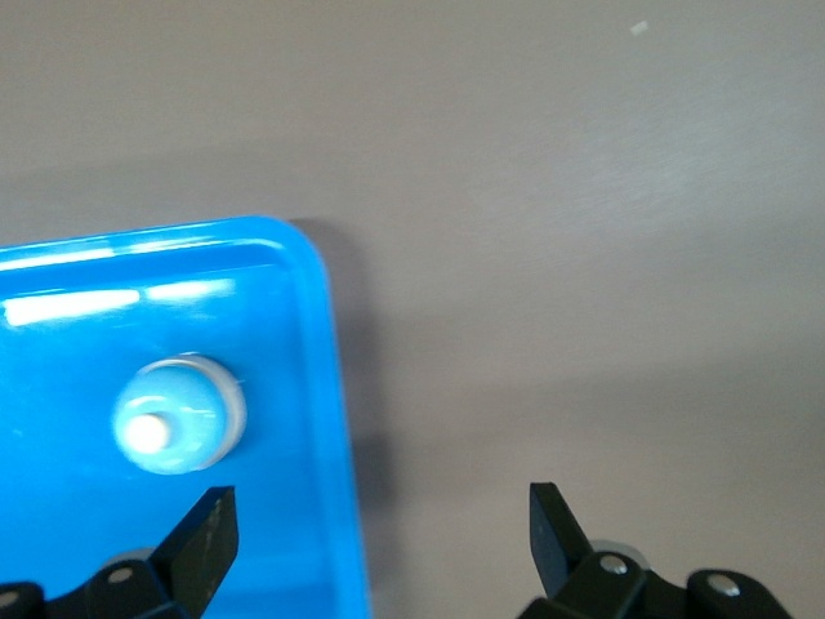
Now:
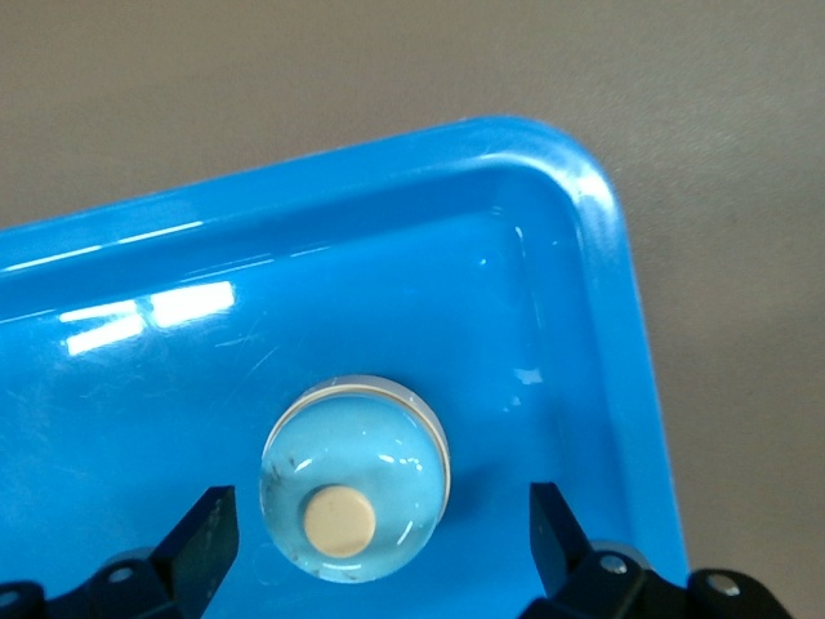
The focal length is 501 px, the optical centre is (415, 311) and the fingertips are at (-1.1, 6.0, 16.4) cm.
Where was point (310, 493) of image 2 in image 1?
[137, 417]
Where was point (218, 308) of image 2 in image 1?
[113, 306]
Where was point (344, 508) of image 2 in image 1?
[154, 427]
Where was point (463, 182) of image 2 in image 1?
[241, 250]
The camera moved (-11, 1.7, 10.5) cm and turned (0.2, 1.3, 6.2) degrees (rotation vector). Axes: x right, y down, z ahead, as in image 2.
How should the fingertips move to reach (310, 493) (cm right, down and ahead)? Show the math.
In image 1: (137, 417)
Lens distortion: small
Corrected for the turn = (137, 417) rotated by (-0.2, -1.3, -6.2) degrees = (135, 451)
Parallax in x = 135 - 310 = -175 px
Pixels from centre = 135 - 415 = -280 px
Depth = (focal length * move right - pixels from centre * move ahead) / parallax = (501 * (-11) - (-280) * 10.5) / (-175) = (-5511 - (-2940)) / (-175) = -2571 / (-175) = 14.7 cm
Right of the camera = (x - centre x) * depth / focal length = (310 - 415) * 14.7 / 501 = -3.1 cm
Down from the camera = (y - centre y) * depth / focal length = (493 - 311) * 14.7 / 501 = 5.3 cm
Offset = (right, down, depth) - fingertips = (-3.1, 5.3, 14.7) - (-1.1, 6.0, 16.4) = (-2.0, -0.7, -1.7) cm
If I closed now, would that point be between the fingertips? maybe
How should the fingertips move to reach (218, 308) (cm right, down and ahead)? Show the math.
In image 1: (113, 306)
Lens distortion: small
Corrected for the turn = (113, 306) rotated by (-0.2, -1.3, -6.2) degrees = (99, 341)
Parallax in x = 99 - 218 = -119 px
Pixels from centre = 99 - 415 = -316 px
Depth = (focal length * move right - pixels from centre * move ahead) / parallax = (501 * (-11) - (-316) * 10.5) / (-119) = (-5511 - (-3318)) / (-119) = -2193 / (-119) = 18.4 cm
Right of the camera = (x - centre x) * depth / focal length = (218 - 415) * 18.4 / 501 = -7.2 cm
Down from the camera = (y - centre y) * depth / focal length = (308 - 311) * 18.4 / 501 = -0.1 cm
Offset = (right, down, depth) - fingertips = (-7.2, -0.1, 18.4) - (-1.1, 6.0, 16.4) = (-6.1, -6.1, 2.0) cm
If I closed now, would that point be between the fingertips? no
